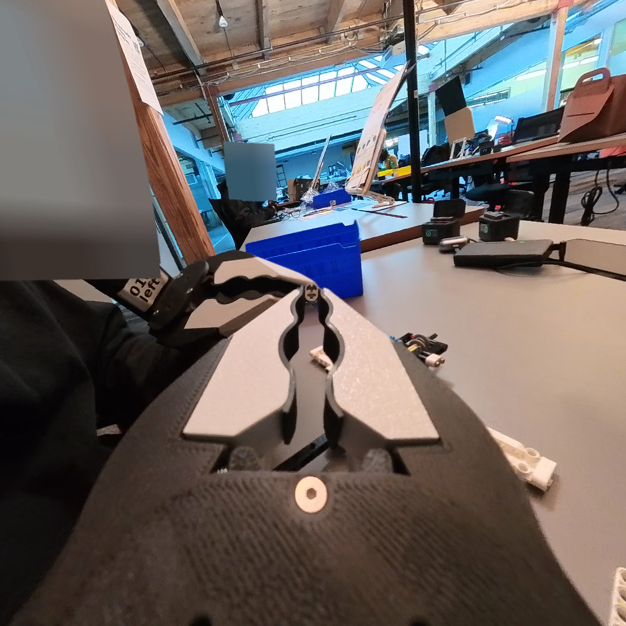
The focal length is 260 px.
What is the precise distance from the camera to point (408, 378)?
80mm

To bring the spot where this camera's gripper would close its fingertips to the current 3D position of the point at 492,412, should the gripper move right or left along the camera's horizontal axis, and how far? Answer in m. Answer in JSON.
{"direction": "right", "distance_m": 0.146}

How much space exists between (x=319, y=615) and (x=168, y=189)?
76.78 inches

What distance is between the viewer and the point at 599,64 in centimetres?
465.4

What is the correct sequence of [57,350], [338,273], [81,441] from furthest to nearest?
1. [338,273]
2. [57,350]
3. [81,441]

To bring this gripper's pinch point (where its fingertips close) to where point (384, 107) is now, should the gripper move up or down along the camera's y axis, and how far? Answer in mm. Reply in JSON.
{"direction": "up", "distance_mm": 797}

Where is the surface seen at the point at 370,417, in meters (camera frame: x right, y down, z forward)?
(0.015, 0.027, 0.068)

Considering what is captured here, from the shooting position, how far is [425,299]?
1.329 ft

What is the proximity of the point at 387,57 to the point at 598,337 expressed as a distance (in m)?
6.713

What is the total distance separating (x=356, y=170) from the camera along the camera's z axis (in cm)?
124.0

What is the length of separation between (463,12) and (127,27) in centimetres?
637.7

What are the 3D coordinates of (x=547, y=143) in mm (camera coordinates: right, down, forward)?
(1645, -1184, 1839)

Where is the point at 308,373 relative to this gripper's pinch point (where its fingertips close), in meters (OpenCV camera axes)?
(-0.005, 0.086, 0.161)

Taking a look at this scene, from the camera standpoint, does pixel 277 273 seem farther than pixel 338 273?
No

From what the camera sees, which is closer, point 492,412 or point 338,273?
point 492,412

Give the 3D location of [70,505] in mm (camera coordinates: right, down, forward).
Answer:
(-194, 154, 210)

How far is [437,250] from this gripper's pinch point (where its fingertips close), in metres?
0.541

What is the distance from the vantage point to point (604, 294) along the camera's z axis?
0.315 m

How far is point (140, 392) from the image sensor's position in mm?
327

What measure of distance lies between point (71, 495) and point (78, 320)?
0.661 ft

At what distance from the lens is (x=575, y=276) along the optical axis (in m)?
0.364

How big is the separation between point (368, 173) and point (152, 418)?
46.63 inches

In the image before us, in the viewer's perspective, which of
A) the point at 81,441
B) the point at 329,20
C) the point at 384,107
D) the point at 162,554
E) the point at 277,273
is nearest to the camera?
the point at 162,554

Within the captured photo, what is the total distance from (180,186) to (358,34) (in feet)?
18.399

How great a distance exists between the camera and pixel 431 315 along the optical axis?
36.2 cm

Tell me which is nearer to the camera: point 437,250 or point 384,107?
point 437,250

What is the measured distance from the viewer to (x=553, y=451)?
0.179 metres
